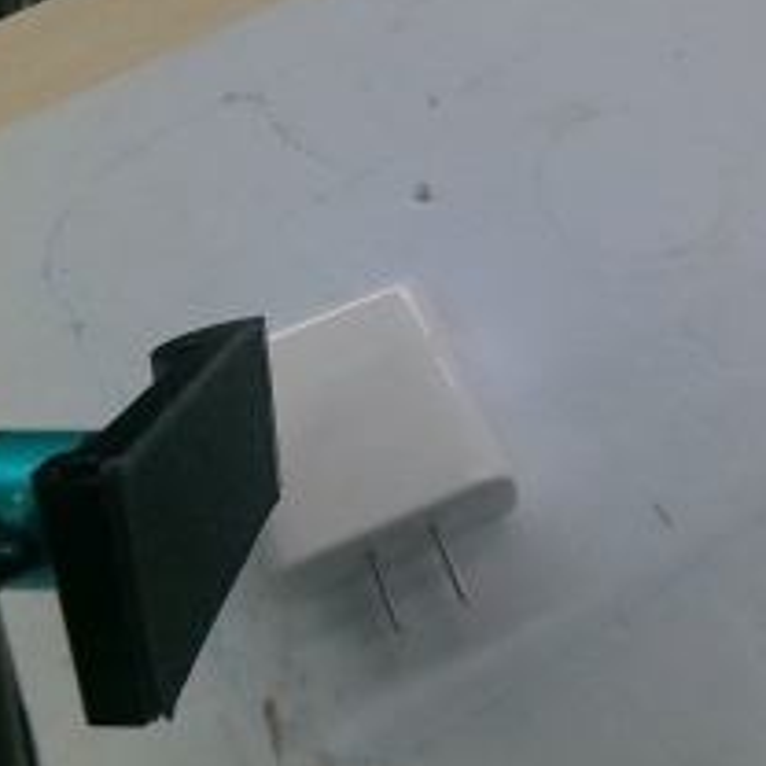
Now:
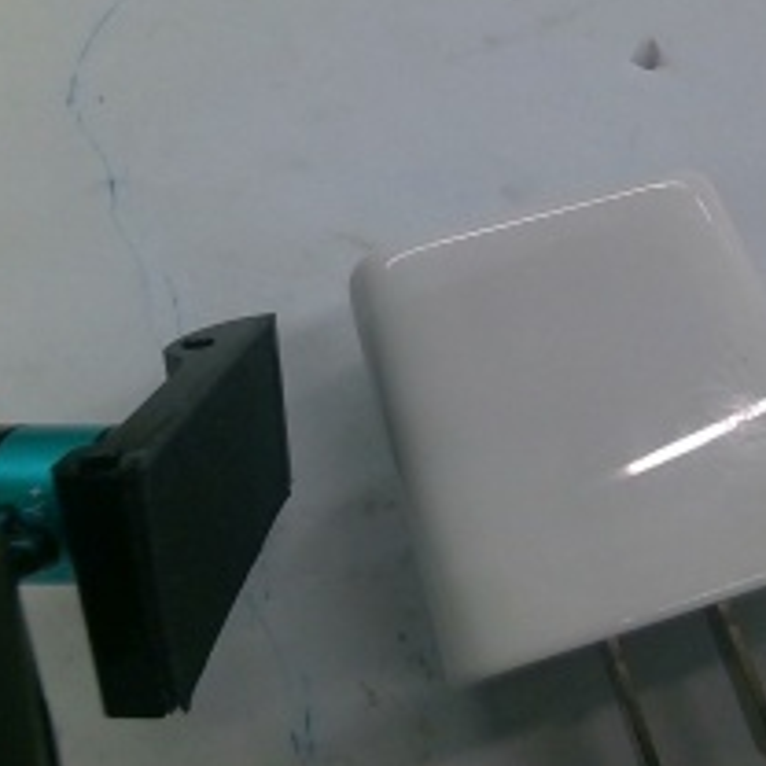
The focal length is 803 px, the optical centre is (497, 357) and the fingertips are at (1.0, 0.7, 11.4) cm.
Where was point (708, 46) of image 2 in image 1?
[462, 181]
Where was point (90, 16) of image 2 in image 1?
[54, 214]
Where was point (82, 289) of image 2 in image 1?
[63, 397]
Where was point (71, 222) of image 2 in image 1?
[53, 355]
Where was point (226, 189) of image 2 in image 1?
[151, 320]
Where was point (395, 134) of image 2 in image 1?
[258, 269]
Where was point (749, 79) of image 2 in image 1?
[488, 200]
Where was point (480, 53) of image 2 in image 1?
[311, 206]
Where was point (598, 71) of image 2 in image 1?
[388, 208]
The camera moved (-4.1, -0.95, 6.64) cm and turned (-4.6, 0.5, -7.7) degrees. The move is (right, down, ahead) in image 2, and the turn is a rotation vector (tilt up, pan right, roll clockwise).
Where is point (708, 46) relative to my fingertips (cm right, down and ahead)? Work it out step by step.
Match in image 1: (462, 181)
Lens distortion: small
Without the rotation = (462, 181) rotated by (4.6, -0.5, 7.7) degrees = (483, 109)
Parallax in x = 483 − 708 = -225 px
Pixels from centre = 483 − 497 = -14 px
Depth = (focal length × move right − pixels from centre × move ahead) / parallax = (803 × (-4.1) − (-14) × 6.64) / (-225) = (-3292.3 − (-92.96)) / (-225) = -3199.34 / (-225) = 14.2 cm
Right of the camera = (x − centre x) × depth / focal length = (708 − 497) × 14.2 / 803 = 3.7 cm
Down from the camera = (y − centre y) × depth / focal length = (46 − 357) × 14.2 / 803 = -5.5 cm
Offset = (right, down, depth) − fingertips = (3.7, -5.5, 14.2) − (1.0, 0.7, 11.4) = (2.7, -6.2, 2.8) cm
Would closing now pinch that exact spot? no
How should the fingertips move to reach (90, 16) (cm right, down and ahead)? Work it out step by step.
Match in image 1: (54, 214)
Lens distortion: small
Without the rotation = (54, 214) rotated by (4.6, -0.5, 7.7) degrees = (64, 85)
Parallax in y = 85 − 16 = 69 px
Pixels from centre = 85 − 357 = -272 px
Depth = (focal length × move down − pixels from centre × move ahead) / parallax = (803 × (-0.95) − (-272) × 6.64) / 69 = (-762.85 − (-1806.08)) / 69 = 1043.23 / 69 = 15.1 cm
Right of the camera = (x − centre x) × depth / focal length = (90 − 497) × 15.1 / 803 = -7.7 cm
Down from the camera = (y − centre y) × depth / focal length = (16 − 357) × 15.1 / 803 = -6.4 cm
Offset = (right, down, depth) − fingertips = (-7.7, -6.4, 15.1) − (1.0, 0.7, 11.4) = (-8.7, -7.1, 3.7) cm
Would closing now pinch that exact spot? no
